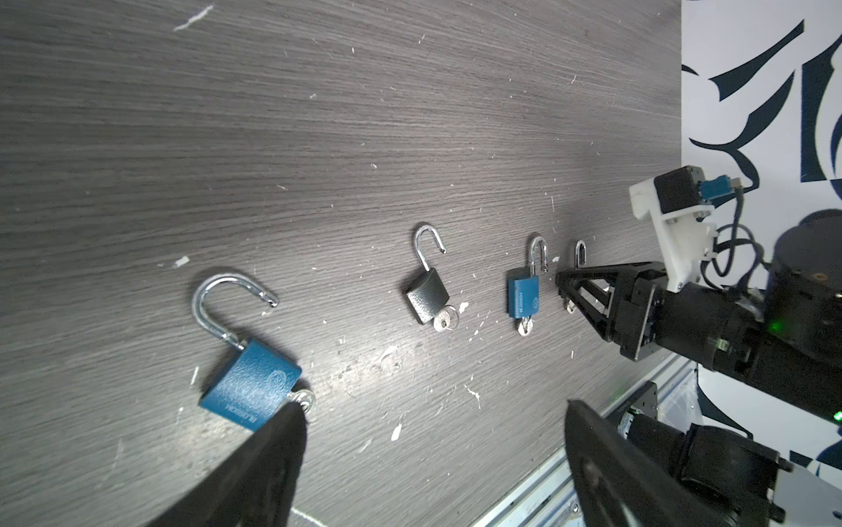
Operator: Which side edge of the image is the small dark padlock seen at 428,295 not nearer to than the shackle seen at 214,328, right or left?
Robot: Left.
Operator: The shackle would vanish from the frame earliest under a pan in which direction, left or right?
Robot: Right.
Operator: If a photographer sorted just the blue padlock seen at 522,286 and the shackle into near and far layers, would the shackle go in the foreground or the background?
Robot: The foreground.
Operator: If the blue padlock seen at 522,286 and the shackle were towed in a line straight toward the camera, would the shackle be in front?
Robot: Yes.
